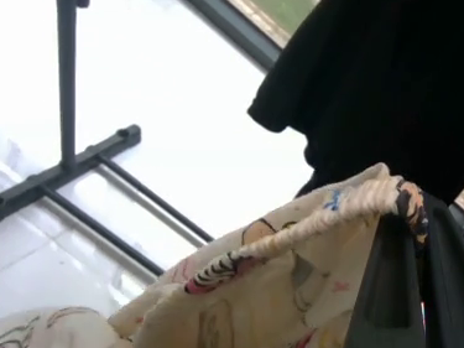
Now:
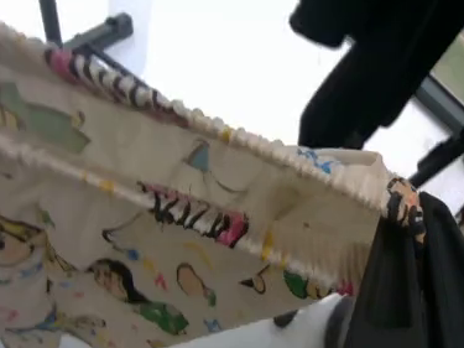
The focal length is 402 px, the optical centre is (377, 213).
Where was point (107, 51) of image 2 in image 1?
[114, 159]
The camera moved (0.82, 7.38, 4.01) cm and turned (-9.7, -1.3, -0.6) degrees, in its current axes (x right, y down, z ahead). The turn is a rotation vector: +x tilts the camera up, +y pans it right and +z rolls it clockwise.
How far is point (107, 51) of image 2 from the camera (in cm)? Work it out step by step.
Match in image 1: (114, 159)
Lens distortion: too large to triangulate
Depth ≈ 90.4 cm
